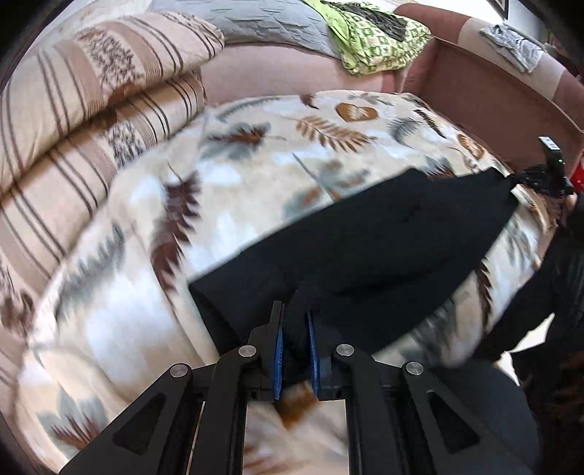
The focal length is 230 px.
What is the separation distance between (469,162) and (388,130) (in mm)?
215

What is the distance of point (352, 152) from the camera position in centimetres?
31.8

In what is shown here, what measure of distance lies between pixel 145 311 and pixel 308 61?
754 mm

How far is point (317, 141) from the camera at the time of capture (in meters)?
0.330

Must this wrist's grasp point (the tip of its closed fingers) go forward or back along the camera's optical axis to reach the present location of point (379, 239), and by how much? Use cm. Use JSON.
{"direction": "forward", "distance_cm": 5.5}

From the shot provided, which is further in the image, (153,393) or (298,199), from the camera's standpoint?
(298,199)

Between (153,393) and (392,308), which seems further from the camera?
(392,308)

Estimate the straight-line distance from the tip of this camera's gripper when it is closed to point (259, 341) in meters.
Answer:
0.050

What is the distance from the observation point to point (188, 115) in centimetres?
37.2

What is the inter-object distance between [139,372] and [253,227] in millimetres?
172

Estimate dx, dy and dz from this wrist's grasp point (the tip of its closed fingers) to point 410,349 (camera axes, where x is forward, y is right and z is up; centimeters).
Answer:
(2.0, 9.3, -4.9)

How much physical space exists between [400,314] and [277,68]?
0.714m

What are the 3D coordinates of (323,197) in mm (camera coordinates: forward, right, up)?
(251, 34, 53)

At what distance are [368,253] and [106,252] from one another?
0.272 meters

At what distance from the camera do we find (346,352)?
0.073 m

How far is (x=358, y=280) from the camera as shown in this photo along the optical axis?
0.162m

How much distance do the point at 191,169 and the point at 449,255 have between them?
0.319m

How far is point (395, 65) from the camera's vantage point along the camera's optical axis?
0.568m

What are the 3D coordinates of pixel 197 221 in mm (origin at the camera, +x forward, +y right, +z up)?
(219, -99, 23)

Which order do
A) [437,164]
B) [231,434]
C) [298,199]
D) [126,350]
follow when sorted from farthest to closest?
1. [437,164]
2. [298,199]
3. [126,350]
4. [231,434]

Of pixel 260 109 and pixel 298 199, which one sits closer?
pixel 298 199

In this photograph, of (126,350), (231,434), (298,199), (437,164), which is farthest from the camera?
(437,164)

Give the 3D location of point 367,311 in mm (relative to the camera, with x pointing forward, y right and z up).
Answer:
(154, 53, -48)

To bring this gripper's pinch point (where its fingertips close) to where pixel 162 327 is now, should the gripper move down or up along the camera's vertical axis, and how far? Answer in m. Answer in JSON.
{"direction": "down", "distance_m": 0.032}

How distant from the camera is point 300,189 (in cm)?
25.6

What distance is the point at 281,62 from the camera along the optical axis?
0.528 m

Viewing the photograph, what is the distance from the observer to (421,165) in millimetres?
324
